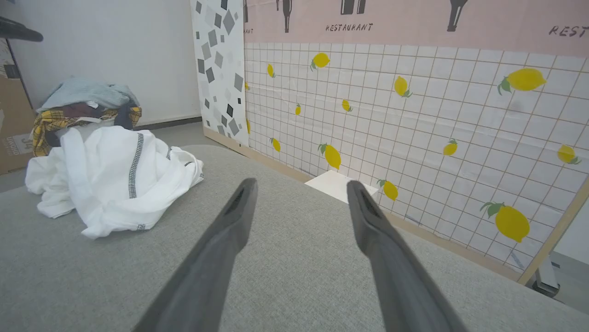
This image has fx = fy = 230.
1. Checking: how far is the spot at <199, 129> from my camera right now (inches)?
The depth is 69.3 in.
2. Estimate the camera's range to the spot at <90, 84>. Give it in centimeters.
Roughly 110.0 cm.
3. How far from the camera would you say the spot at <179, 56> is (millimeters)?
Its depth is about 1668 mm.
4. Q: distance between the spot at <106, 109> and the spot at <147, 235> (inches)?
That's roughly 48.7 in.
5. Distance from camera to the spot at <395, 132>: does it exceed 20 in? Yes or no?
yes
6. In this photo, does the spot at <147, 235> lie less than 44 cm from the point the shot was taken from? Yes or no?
yes
